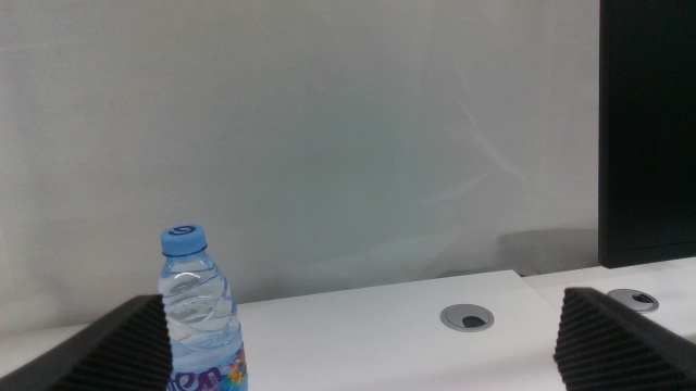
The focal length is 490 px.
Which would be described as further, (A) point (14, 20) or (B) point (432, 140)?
(B) point (432, 140)

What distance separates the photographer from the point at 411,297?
0.583 metres

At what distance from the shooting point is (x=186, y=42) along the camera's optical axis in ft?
1.750

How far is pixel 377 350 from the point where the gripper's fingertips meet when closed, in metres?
0.383

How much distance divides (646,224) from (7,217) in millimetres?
652

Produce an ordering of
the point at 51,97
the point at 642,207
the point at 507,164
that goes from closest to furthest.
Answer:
the point at 642,207, the point at 51,97, the point at 507,164

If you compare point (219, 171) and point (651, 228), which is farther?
point (219, 171)

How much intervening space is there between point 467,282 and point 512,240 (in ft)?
0.390

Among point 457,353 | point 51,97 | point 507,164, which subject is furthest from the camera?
point 507,164

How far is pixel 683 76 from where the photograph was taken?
1.341ft

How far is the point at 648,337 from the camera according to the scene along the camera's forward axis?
0.294 feet

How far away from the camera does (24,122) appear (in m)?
0.524

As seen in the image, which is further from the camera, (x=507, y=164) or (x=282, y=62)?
(x=507, y=164)

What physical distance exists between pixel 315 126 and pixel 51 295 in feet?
1.213

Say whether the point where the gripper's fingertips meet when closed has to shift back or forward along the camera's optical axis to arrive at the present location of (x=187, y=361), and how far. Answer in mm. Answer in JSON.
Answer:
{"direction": "forward", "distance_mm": 235}

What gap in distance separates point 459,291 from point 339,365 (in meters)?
0.200

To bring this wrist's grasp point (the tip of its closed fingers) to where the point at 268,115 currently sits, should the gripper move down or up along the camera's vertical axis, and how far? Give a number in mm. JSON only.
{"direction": "up", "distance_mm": 123}

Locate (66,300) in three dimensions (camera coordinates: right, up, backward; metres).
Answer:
(-0.333, -0.125, -0.587)

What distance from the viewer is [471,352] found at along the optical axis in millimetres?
477

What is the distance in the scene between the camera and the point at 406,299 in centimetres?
57.8

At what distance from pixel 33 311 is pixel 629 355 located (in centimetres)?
65.7

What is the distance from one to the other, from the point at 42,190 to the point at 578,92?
0.658m

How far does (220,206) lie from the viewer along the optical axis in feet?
1.932

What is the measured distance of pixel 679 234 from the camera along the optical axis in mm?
448

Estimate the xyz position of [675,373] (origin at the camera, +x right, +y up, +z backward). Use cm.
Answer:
(5.3, -2.9, -7.9)

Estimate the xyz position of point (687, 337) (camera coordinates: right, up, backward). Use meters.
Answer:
(0.337, -0.141, -0.487)

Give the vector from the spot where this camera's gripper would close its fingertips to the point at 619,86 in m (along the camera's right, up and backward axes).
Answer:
(0.214, 0.120, -0.284)
